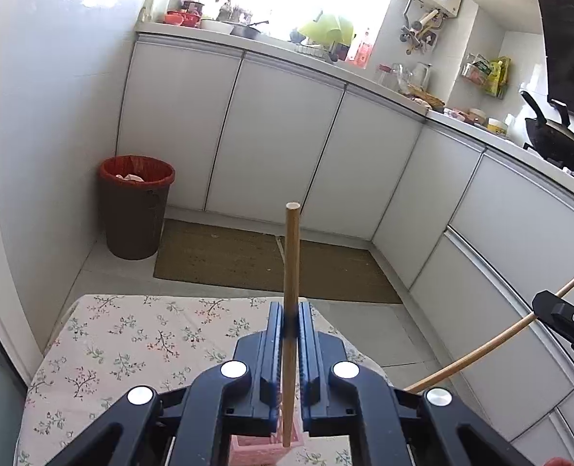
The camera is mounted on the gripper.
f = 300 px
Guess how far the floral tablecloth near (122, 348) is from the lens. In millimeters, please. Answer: 393mm or so.
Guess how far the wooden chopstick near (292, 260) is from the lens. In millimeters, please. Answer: 111mm or so.
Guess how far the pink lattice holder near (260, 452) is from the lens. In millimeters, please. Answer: 263mm or so.
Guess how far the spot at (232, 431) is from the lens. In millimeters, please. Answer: 62mm or so.
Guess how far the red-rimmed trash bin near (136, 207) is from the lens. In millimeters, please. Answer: 836mm or so.
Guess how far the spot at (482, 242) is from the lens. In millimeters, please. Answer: 819mm or so.
